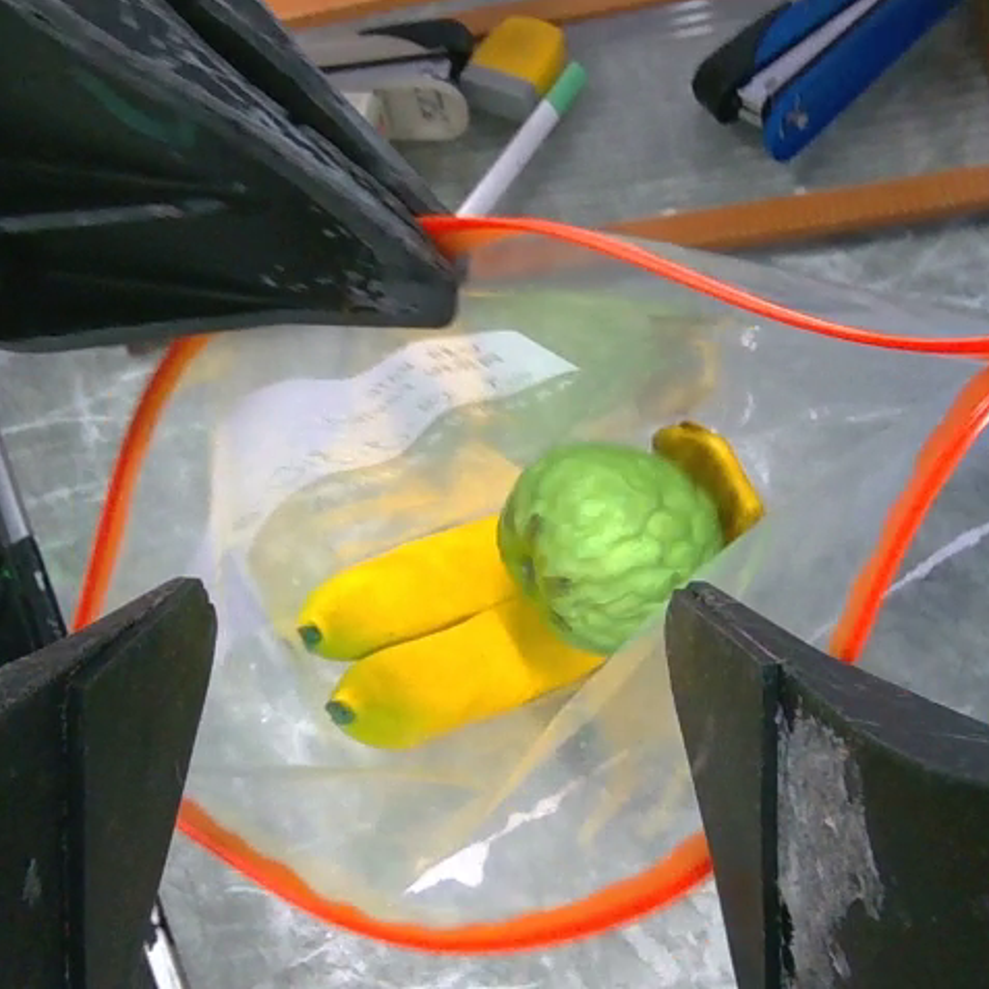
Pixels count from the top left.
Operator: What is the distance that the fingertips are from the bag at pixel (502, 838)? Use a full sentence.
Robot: The Euclidean distance from the gripper fingertips to the bag at pixel (502, 838) is 26.0 centimeters.
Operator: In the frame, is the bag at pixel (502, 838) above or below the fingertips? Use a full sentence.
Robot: The bag at pixel (502, 838) appears below the fingertips in the frame.
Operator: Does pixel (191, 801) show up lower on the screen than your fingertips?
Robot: Yes.
